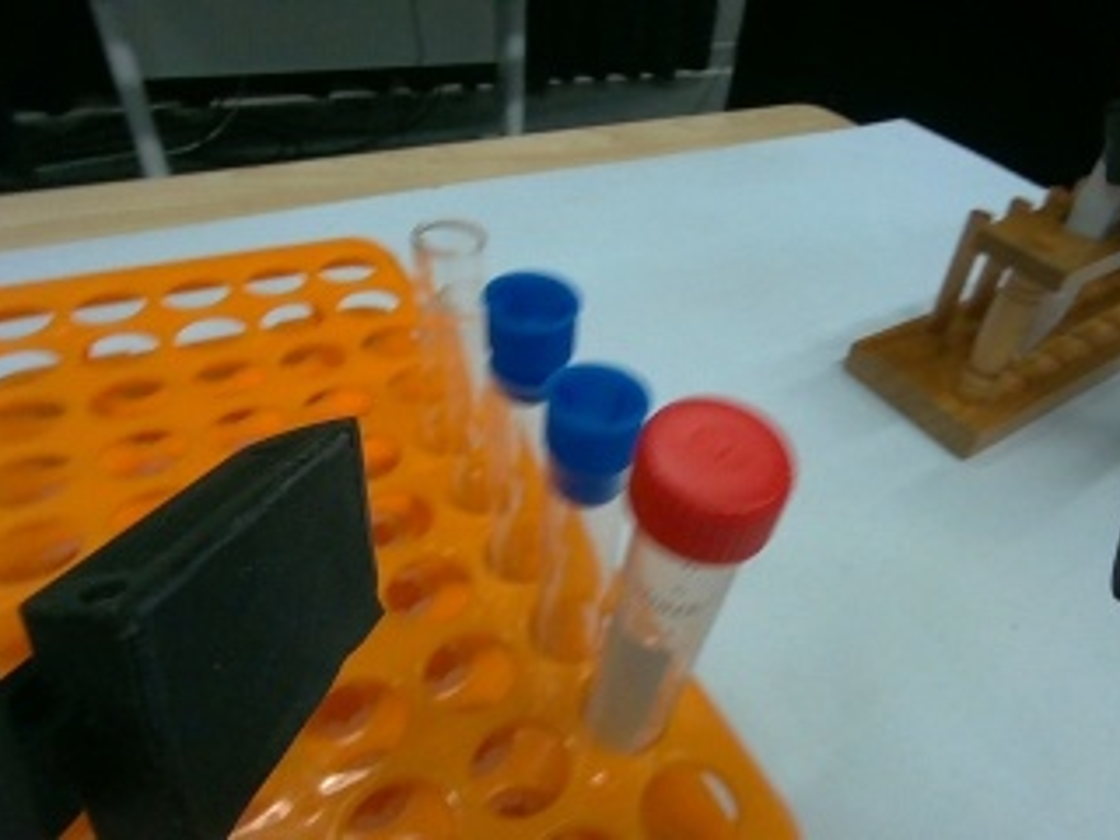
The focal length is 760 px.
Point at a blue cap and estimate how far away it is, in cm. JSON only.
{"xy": [596, 393], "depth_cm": 11.8}
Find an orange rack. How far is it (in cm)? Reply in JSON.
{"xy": [113, 376], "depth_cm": 19.7}
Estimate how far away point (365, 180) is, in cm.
44.3
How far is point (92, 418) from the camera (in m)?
0.18
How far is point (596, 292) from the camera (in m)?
0.35
